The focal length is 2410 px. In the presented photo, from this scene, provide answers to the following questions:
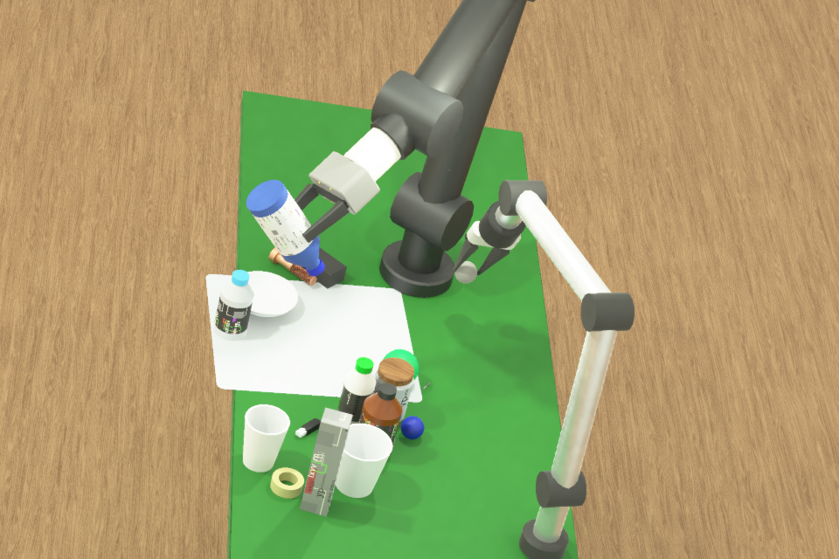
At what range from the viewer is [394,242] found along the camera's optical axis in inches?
176.63

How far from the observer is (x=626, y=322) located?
12.097 feet

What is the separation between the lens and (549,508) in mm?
3883

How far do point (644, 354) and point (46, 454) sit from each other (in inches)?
59.55

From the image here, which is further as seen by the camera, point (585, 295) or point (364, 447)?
point (364, 447)

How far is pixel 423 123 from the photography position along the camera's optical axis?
12.865 feet

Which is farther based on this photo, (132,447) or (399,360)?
(132,447)

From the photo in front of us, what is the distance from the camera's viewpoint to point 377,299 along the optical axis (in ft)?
14.427

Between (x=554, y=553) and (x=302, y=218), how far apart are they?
67.9cm

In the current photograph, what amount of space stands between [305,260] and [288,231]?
0.224 feet

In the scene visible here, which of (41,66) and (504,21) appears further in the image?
(41,66)

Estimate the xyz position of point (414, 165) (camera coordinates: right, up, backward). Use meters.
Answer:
(-0.009, 0.225, -4.762)

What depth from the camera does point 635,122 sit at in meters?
6.607

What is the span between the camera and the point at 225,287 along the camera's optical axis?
417.5 cm

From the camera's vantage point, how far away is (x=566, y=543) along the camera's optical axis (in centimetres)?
393.5

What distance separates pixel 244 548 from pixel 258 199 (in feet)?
1.824

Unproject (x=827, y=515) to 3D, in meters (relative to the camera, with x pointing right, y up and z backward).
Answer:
(0.922, -0.534, -5.459)
